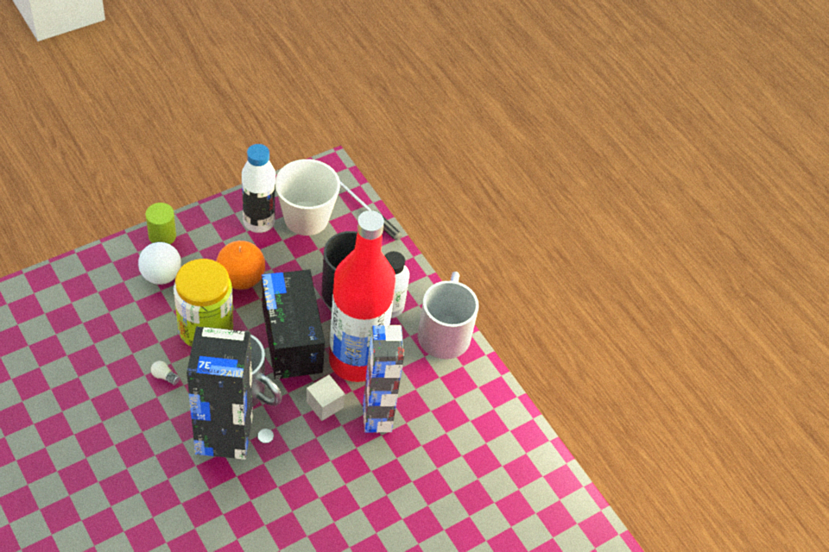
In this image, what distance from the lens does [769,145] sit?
111.86 inches

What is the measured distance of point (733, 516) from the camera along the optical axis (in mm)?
2272

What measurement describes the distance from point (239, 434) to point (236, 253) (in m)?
0.283

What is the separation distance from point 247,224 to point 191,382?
409 millimetres

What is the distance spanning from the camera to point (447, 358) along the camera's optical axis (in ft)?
5.566

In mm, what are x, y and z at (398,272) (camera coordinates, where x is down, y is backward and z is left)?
(-4, -1658, 21)

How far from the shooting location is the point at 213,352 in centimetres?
143.4

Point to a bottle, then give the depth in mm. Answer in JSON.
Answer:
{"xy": [258, 190], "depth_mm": 1719}

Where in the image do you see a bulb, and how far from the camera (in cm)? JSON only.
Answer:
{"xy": [164, 373], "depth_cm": 162.2}

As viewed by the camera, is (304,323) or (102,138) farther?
(102,138)

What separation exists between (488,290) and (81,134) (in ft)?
3.088

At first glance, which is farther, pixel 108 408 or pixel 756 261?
pixel 756 261

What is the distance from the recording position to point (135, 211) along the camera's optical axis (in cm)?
255.7

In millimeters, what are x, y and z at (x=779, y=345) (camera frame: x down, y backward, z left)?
(141, -2510, -741)

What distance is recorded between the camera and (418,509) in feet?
5.122

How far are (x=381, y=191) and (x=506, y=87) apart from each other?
442 mm

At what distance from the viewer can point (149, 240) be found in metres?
1.768

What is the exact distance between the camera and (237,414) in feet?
4.876

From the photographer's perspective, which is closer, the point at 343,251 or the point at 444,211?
the point at 343,251
